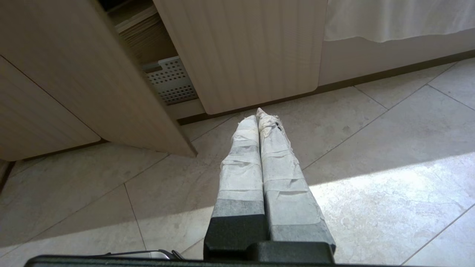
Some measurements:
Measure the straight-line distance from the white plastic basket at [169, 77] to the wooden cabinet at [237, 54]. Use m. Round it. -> ~0.27 metres
